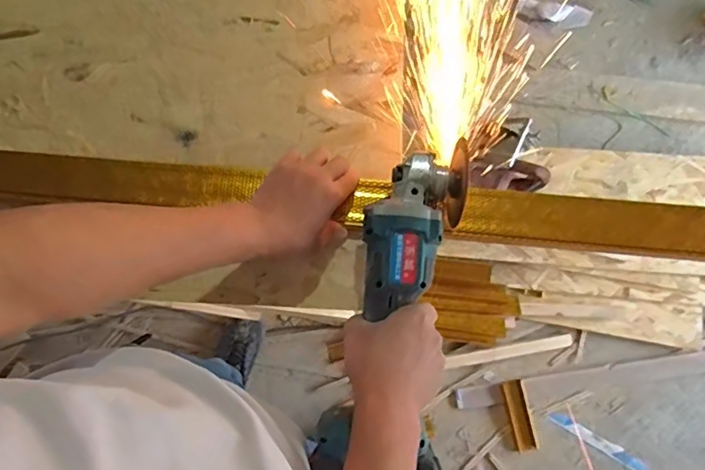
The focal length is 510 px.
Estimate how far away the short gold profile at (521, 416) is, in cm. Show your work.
Edges: (511, 380), (528, 451)
Physical span ≈ 17.5 cm
Span in the image = √((528 − 511)² + (451 − 380)²) = 73 px
Distance from the camera = focal length × physical span / span in the image = 510 × 17.5 / 73 = 122.3 cm
